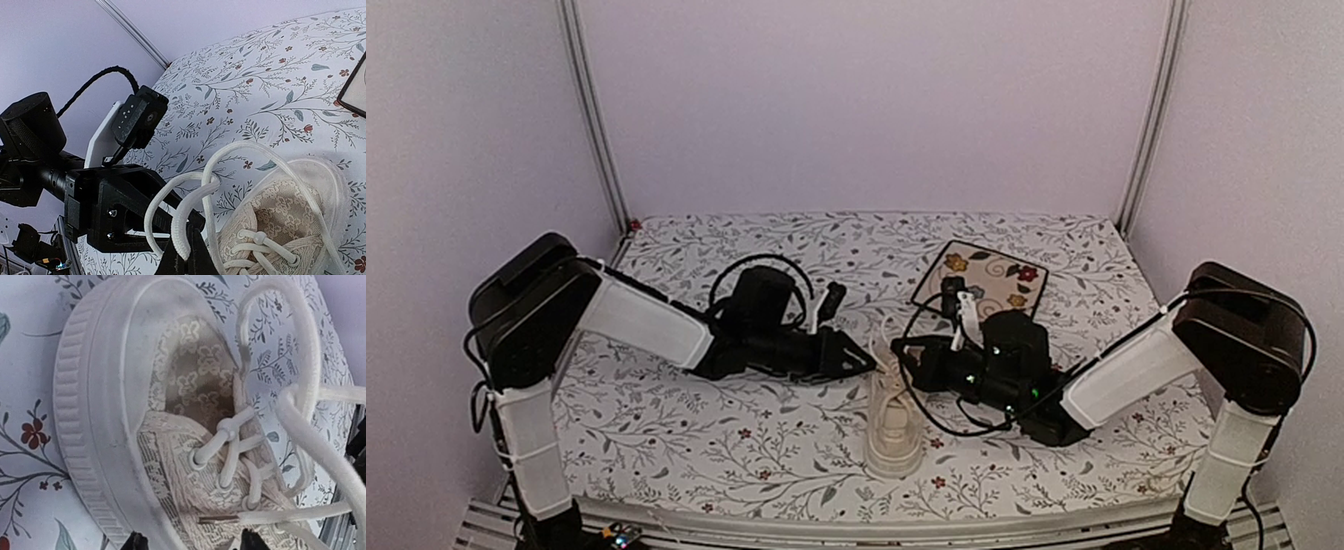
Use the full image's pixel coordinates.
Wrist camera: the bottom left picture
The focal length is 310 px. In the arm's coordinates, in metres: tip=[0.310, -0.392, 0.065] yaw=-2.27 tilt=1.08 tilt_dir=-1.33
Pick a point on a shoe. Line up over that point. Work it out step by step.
Shoe: at (117, 405)
Spot straight below the gripper: (195, 545)
Error right in the picture ≈ -0.023 m
Error up in the picture ≈ 0.047 m
Picture right, in the arm's axes = (cos(yaw), sin(yaw)) = (cos(-2.27), sin(-2.27)) = (-0.644, -0.765)
Picture up, in the arm's axes = (-sin(yaw), cos(yaw)) = (0.765, -0.644)
Move = error right * picture right + error up * picture up = -0.023 * (-0.644, -0.765) + 0.047 * (0.765, -0.644) = (0.051, -0.013) m
New position = tip + move = (0.310, -0.392) + (0.051, -0.013) = (0.361, -0.405) m
Length of the move = sqrt(0.051^2 + (-0.013)^2) = 0.053 m
Lined up before the move (within 0.02 m)? 0.053 >= 0.02, so no
